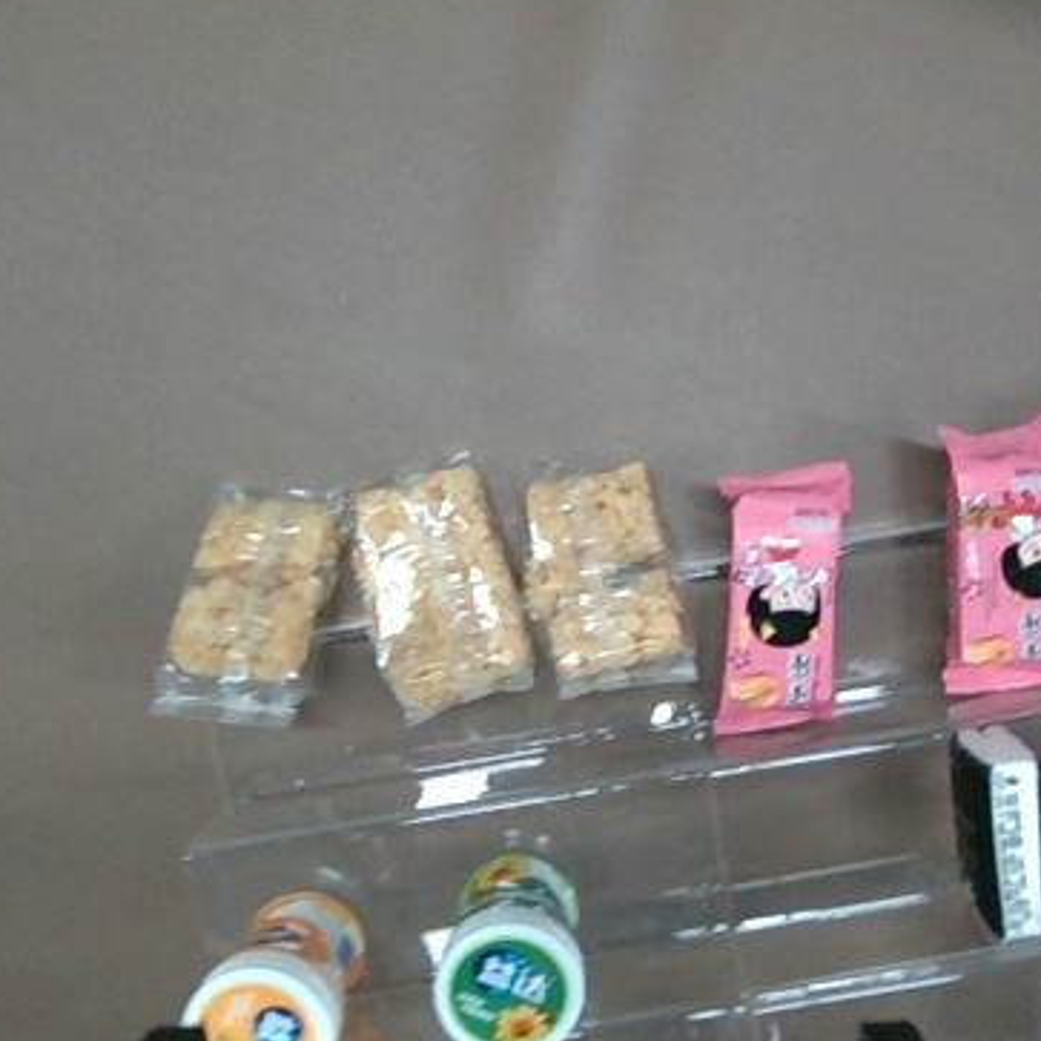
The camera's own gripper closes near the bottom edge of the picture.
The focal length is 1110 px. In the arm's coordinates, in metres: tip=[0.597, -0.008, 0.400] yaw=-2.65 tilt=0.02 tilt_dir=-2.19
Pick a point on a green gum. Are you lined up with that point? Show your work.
Green gum: at (509, 985)
Where the gripper would land: (582, 680)
Offset right in the image: about -0.029 m
Offset up in the image: about -0.098 m
Image right, in the arm's axes = (cos(yaw), sin(yaw)) = (cos(-2.65), sin(-2.65)) = (-0.882, -0.472)
Image up, in the arm's axes = (-sin(yaw), cos(yaw)) = (0.472, -0.882)
Move = offset right * image right + offset up * image up = -0.029 * (-0.882, -0.472) + (-0.098) * (0.472, -0.882) = (-0.021, 0.100) m
Target = tip + move = (0.597, -0.008) + (-0.021, 0.100) = (0.576, 0.092) m
Distance to move = sqrt((-0.021)^2 + 0.100^2) = 0.102 m
Lined up (within 0.02 m)? 0.102 >= 0.02, so no
